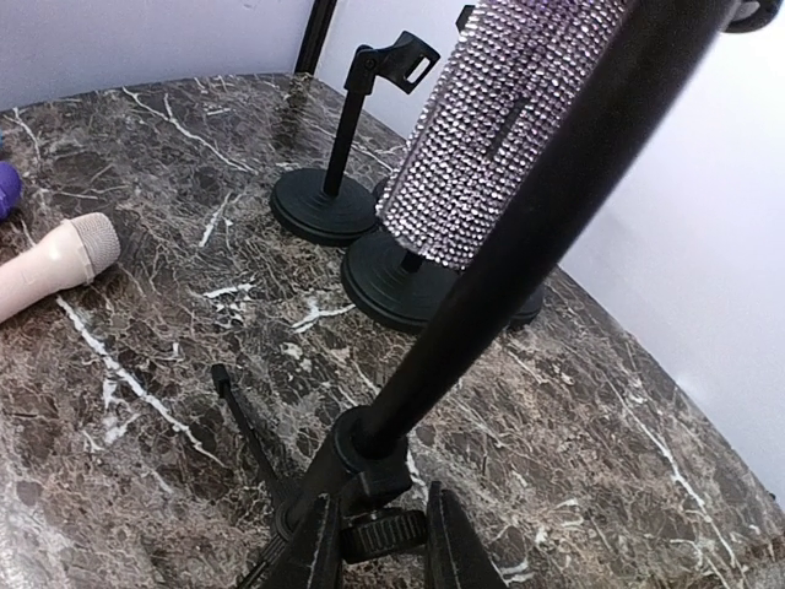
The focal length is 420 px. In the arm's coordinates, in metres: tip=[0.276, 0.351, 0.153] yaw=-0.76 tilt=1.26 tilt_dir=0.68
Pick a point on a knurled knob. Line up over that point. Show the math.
Knurled knob: pixel (383, 535)
Spot straight below the gripper: (382, 509)
Offset right in the picture: about -0.006 m
Offset up in the picture: about -0.011 m
Picture right, in the arm's axes = (cos(yaw), sin(yaw)) = (cos(-0.76), sin(-0.76)) = (0.725, -0.689)
Picture up, in the arm's axes = (-sin(yaw), cos(yaw)) = (0.689, 0.725)
Move = offset right * picture right + offset up * picture up = -0.006 * (0.725, -0.689) + (-0.011) * (0.689, 0.725) = (-0.012, -0.004) m
Goal = tip + move = (0.276, 0.351) + (-0.012, -0.004) = (0.264, 0.347) m
Distance to move = sqrt((-0.012)^2 + (-0.004)^2) = 0.013 m
Lined up before moving (within 0.02 m)? 0.013 < 0.02, so yes
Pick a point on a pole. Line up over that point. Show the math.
Pole: pixel (491, 295)
Spot straight below the gripper: (382, 509)
Offset right in the picture: about -0.009 m, ignoring height (the point only appears right of the landing spot because of the viewpoint)
Offset up in the picture: about 0.008 m
Picture right, in the arm's axes = (cos(yaw), sin(yaw)) = (cos(-0.76), sin(-0.76)) = (0.725, -0.689)
Picture up, in the arm's axes = (-sin(yaw), cos(yaw)) = (0.689, 0.725)
Move = offset right * picture right + offset up * picture up = -0.009 * (0.725, -0.689) + 0.008 * (0.689, 0.725) = (-0.001, 0.012) m
Goal = tip + move = (0.276, 0.351) + (-0.001, 0.012) = (0.275, 0.363) m
Distance to move = sqrt((-0.001)^2 + 0.012^2) = 0.012 m
Lined up before moving (within 0.02 m)? 0.012 < 0.02, so yes
